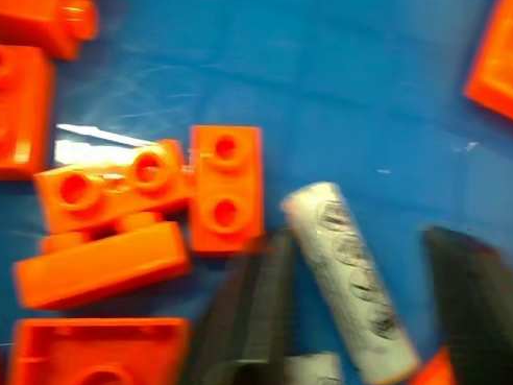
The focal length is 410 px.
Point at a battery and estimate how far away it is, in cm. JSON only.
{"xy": [382, 352], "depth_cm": 10.0}
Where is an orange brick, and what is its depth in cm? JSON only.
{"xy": [11, 78], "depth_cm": 9.9}
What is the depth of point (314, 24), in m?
0.130
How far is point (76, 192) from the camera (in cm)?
9.8
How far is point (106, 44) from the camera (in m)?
0.116
